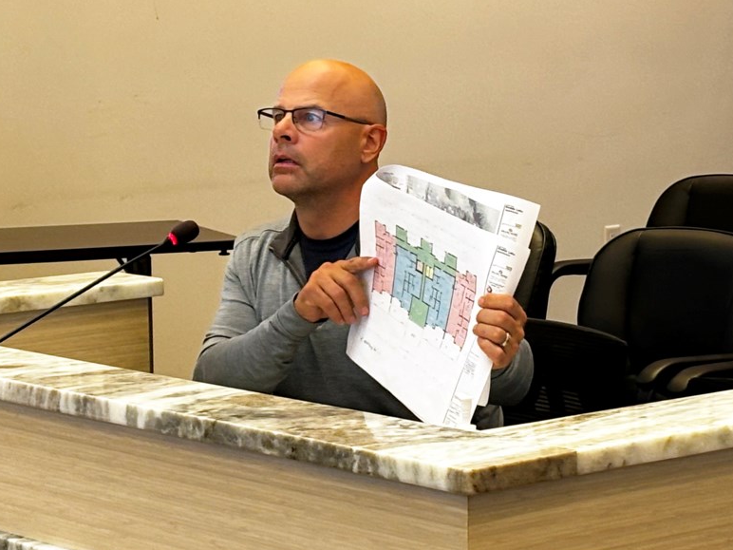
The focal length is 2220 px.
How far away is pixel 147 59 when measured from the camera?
789cm

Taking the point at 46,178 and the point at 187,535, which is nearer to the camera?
the point at 187,535

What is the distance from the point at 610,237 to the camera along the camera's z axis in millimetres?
10368

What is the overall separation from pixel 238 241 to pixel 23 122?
12.7 ft

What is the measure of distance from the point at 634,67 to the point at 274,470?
8311 millimetres

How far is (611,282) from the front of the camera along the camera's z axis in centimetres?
540

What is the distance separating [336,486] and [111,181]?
5807 mm

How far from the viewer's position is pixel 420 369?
107 inches

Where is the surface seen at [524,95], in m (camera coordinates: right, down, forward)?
(0.70, -0.79, 9.77)

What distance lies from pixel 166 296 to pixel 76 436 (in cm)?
566

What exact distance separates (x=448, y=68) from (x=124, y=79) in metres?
1.85

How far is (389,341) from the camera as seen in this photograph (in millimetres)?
2857

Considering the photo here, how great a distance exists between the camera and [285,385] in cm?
358

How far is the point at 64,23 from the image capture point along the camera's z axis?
7603 mm

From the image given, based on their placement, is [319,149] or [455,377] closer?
[455,377]

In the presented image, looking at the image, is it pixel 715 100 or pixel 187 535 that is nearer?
pixel 187 535

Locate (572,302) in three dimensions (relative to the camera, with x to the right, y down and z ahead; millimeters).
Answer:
(961, 129, 10372)

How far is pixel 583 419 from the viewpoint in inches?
93.8

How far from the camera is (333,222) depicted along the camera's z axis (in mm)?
3603

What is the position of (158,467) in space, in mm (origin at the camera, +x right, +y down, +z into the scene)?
(-232, 215, 2467)

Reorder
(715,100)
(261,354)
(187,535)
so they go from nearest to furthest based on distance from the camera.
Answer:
(187,535)
(261,354)
(715,100)

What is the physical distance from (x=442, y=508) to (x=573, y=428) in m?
0.30

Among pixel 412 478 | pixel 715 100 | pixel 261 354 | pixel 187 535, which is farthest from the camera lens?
pixel 715 100
